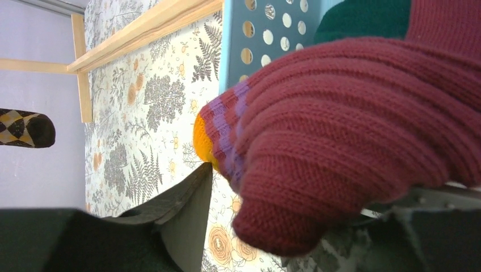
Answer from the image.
[request] how far to the blue basket at (269,26) from the fingertips
(Unit: m) Return JSON.
[reply] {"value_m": 0.087}
[request] How far sideways must you move the gripper to be aligned with the sock at (27,127)? (Unit: m) Return JSON. Use signs: + is left.
[reply] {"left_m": 0.295}
[request] Report the distance the sock at (27,127) lies ahead of the fingertips along the gripper's heading. (Unit: m) Return JSON.
[reply] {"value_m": 0.143}
